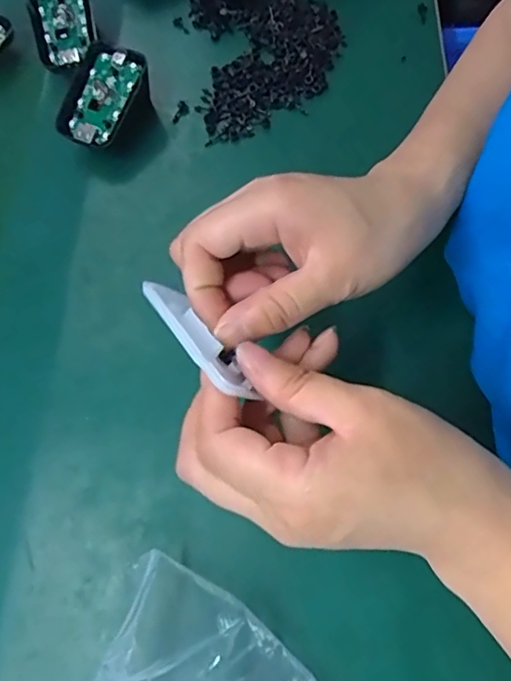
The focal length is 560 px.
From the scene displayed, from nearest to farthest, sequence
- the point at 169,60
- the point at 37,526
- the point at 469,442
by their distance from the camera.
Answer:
the point at 469,442 < the point at 37,526 < the point at 169,60

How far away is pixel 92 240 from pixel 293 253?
185 mm

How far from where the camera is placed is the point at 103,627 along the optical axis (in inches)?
11.31

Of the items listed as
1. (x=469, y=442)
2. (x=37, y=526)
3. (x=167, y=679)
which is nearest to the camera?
(x=469, y=442)

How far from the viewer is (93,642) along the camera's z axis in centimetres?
28.5

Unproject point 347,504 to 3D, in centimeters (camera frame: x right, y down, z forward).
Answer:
(3.1, 5.4, 19.0)

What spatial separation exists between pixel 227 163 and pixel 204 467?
0.241 m

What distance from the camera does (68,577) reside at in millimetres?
295

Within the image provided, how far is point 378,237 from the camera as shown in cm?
23.0

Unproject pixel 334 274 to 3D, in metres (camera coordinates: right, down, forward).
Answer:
(0.034, -0.028, 0.232)

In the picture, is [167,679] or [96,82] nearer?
[167,679]

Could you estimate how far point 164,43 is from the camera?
1.361 feet

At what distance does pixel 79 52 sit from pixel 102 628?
1.173 ft

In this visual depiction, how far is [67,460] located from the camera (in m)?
0.312

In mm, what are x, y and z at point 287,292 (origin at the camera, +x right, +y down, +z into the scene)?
(14, -21, 232)

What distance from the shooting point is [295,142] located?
0.387m

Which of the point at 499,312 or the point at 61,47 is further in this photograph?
the point at 61,47

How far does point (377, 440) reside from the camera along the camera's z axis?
19.6 centimetres

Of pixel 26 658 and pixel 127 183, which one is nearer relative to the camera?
pixel 26 658

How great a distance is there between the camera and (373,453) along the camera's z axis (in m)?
0.194

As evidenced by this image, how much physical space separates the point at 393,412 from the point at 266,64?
0.990ft

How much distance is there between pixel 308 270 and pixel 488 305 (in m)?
0.086

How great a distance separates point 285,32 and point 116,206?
0.185 meters
